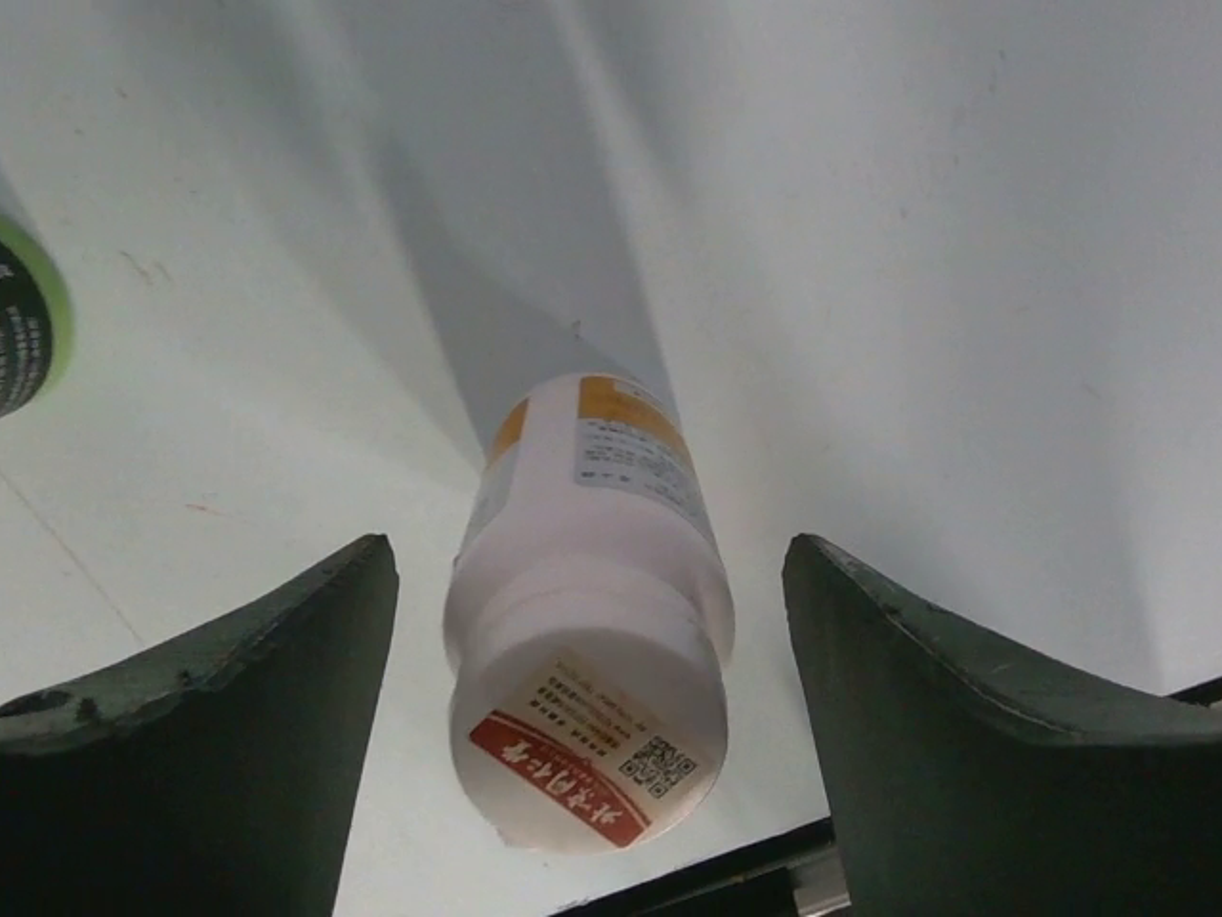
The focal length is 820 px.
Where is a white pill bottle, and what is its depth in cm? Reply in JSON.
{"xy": [589, 600], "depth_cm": 11.0}
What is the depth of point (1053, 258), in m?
0.194
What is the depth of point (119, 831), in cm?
6.3
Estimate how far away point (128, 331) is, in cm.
20.0
